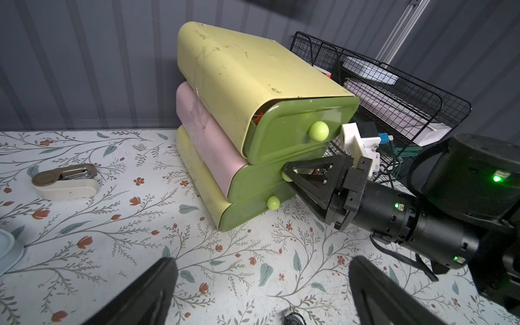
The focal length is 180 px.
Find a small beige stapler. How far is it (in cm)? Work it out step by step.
Location: (69, 182)
Edges: (63, 167), (67, 198)
Size in the image = √((67 - 63)² + (198 - 167)²) = 31 px
Physical size ≈ 4.5 cm
Depth = focal length × physical size / size in the image = 180 × 4.5 / 31 = 26.1 cm
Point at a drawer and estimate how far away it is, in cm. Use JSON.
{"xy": [228, 214], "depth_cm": 26.1}
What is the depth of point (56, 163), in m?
0.301
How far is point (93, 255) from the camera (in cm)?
23.1
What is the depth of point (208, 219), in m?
0.309
